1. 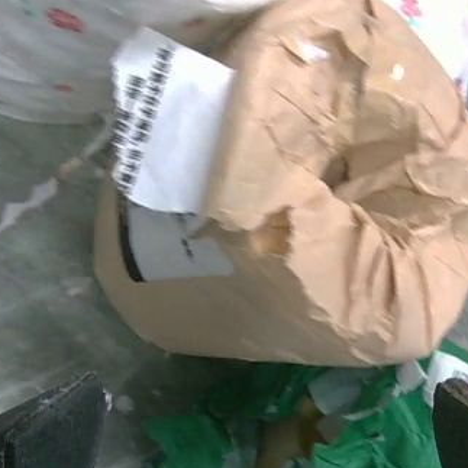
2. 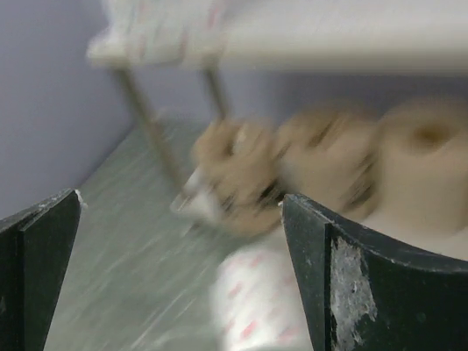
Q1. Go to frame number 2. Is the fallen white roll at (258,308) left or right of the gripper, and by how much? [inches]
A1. 2.8in to the right

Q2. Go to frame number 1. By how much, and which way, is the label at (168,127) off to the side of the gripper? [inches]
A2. 1.0in to the left

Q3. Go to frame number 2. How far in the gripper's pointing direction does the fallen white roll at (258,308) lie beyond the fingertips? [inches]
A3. About 1.0in

